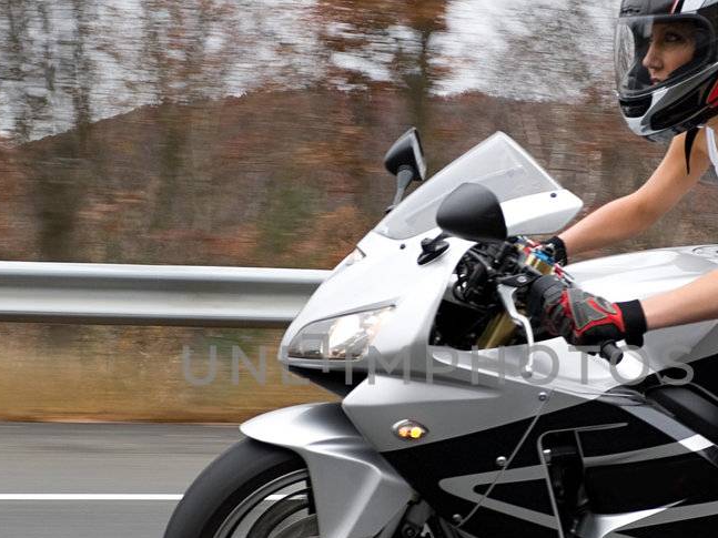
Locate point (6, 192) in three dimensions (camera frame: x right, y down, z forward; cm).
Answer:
(-220, -47, 1060)

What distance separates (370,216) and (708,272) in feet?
22.8

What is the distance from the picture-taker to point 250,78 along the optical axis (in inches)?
422

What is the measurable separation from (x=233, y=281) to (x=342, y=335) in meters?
4.57

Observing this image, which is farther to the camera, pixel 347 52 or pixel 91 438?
pixel 347 52

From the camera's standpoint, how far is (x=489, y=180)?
3.74 m

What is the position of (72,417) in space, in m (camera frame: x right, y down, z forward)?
(-1.36, 0.71, 8.01)

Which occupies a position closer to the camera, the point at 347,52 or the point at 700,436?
the point at 700,436

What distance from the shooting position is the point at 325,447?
3677 millimetres

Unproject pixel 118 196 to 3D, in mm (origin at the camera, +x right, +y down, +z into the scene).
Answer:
(-1522, -452, 10737)

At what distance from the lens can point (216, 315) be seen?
8.16m

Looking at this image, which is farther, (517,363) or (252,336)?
(252,336)

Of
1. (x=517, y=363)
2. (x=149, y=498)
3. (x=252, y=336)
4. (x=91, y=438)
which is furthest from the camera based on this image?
(x=252, y=336)

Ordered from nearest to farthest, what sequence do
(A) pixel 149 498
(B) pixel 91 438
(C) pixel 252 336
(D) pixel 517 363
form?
(D) pixel 517 363, (A) pixel 149 498, (B) pixel 91 438, (C) pixel 252 336

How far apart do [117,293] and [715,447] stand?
4.92 m

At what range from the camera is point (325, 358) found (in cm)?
364

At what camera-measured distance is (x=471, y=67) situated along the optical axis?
10.7 metres

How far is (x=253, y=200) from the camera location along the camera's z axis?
1053cm

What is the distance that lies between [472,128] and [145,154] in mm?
2084

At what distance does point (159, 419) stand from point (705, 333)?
4.70m

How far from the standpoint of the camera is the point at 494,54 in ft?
35.2

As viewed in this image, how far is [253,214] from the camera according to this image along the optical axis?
34.4 feet

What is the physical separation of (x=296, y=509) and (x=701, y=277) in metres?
1.05
